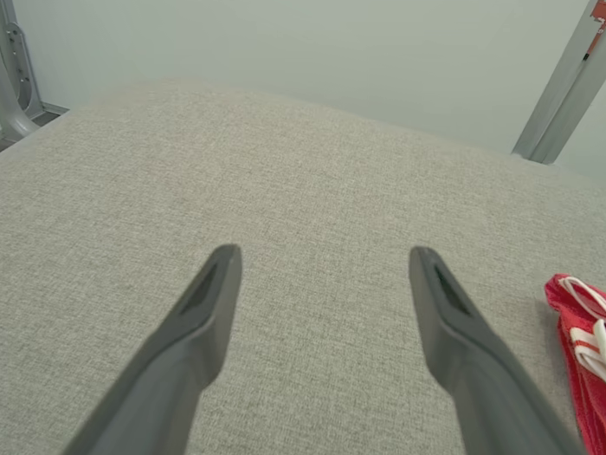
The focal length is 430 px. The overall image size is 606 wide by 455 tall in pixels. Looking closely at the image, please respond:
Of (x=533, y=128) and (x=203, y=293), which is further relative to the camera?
(x=533, y=128)

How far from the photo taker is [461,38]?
0.643 meters

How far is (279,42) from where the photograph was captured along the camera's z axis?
0.721 m

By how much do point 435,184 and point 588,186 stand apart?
0.176m

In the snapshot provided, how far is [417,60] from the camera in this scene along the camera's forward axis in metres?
0.678

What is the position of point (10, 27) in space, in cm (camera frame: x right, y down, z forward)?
(-57.0, -39.2, 82.4)

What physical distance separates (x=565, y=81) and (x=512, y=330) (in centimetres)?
56.5

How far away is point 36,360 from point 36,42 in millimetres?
876

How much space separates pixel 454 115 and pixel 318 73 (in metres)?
0.245

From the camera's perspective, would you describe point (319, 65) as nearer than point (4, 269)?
No

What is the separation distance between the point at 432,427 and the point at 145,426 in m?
0.170

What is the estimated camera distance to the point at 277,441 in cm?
18.5

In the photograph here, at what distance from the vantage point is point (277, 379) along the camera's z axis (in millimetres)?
205

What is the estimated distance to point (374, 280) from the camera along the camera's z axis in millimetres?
257

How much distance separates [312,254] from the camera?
268 mm

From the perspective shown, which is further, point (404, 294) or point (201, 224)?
point (201, 224)

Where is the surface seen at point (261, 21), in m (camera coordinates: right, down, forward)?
(-0.067, -0.342, 0.707)

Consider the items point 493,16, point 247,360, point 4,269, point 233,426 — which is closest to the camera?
point 233,426

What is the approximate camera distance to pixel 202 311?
0.271 ft

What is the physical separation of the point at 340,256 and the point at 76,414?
0.534 feet

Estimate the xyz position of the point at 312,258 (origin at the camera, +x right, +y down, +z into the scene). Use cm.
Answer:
(0.6, 1.9, 26.4)

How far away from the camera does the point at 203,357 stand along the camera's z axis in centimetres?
8.0

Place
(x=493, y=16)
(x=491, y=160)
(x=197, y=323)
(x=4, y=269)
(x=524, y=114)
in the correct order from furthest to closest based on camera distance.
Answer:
(x=524, y=114)
(x=493, y=16)
(x=491, y=160)
(x=4, y=269)
(x=197, y=323)
